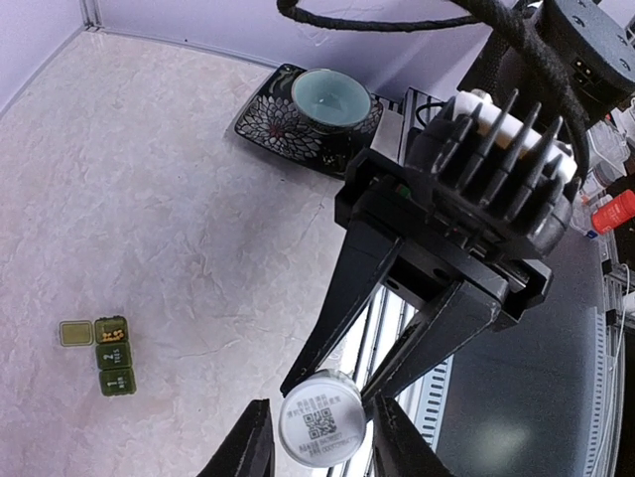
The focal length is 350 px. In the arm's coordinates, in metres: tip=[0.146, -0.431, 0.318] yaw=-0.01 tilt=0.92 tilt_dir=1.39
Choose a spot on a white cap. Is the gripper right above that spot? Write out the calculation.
White cap: pixel (322, 417)
Spot straight below the gripper: (322, 412)
Gap right in the image ≈ 0.000 m
Gap up in the image ≈ -0.001 m
Image right, in the arm's axes = (cos(yaw), sin(yaw)) = (cos(-0.01), sin(-0.01)) = (1.000, -0.010)
Image up, in the arm's axes = (-sin(yaw), cos(yaw)) = (0.010, 1.000)
Move = gap right * image right + gap up * image up = 0.000 * (1.000, -0.010) + (-0.001) * (0.010, 1.000) = (0.000, -0.001) m
New position = tip + move = (0.146, -0.431) + (0.000, -0.001) = (0.146, -0.432) m
Length of the move = sqrt(0.000^2 + (-0.001)^2) = 0.001 m
Lined up (within 0.02 m)? 0.001 < 0.02, so yes
